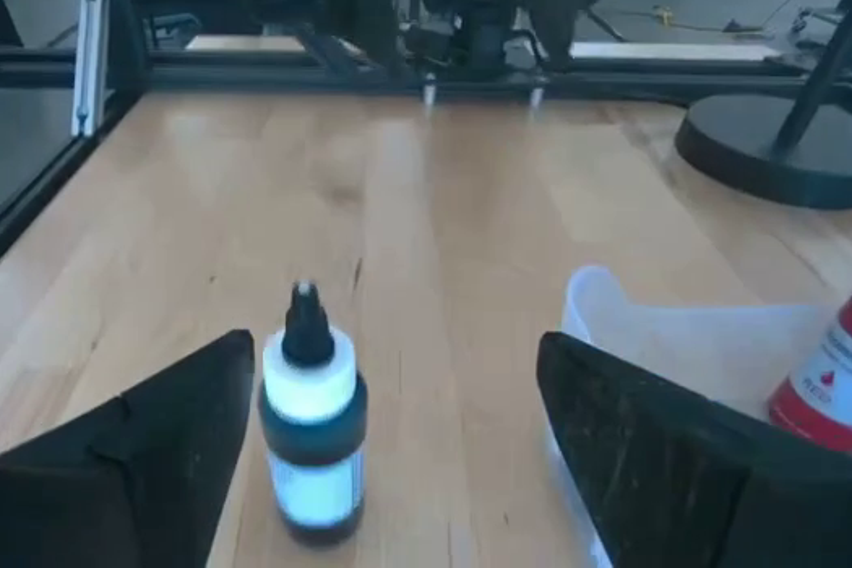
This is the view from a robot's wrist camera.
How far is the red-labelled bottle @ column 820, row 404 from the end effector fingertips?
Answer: 219mm
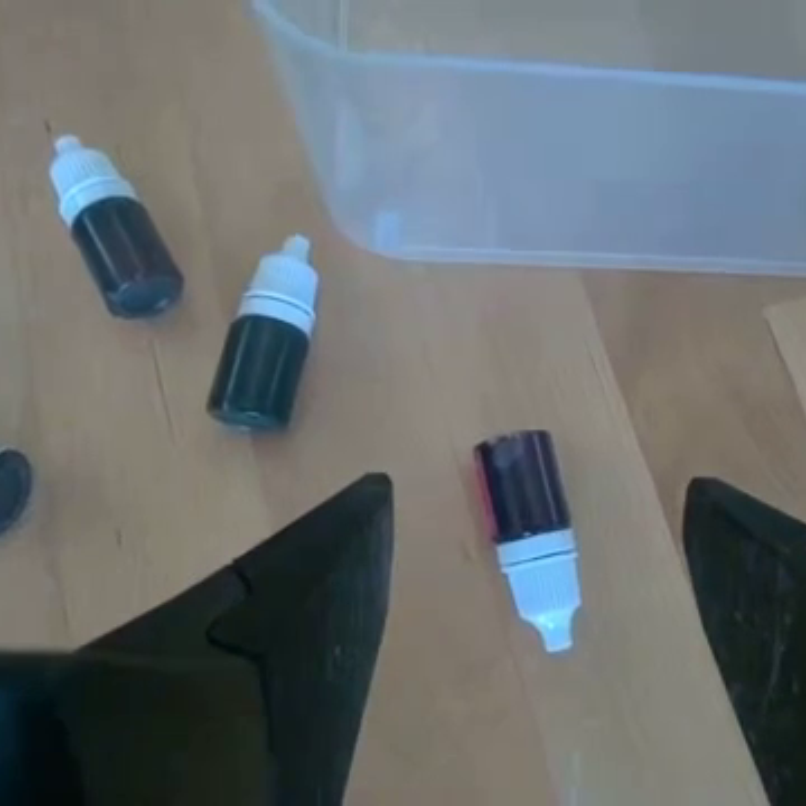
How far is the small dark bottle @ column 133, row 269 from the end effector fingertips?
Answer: 117mm
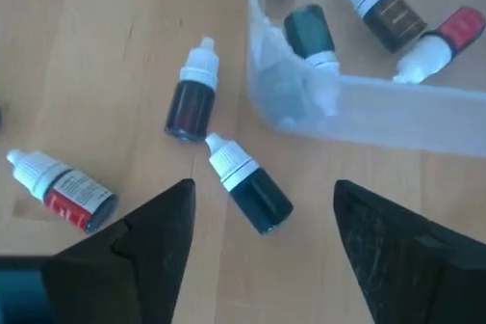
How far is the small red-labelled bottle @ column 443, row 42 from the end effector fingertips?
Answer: 113mm
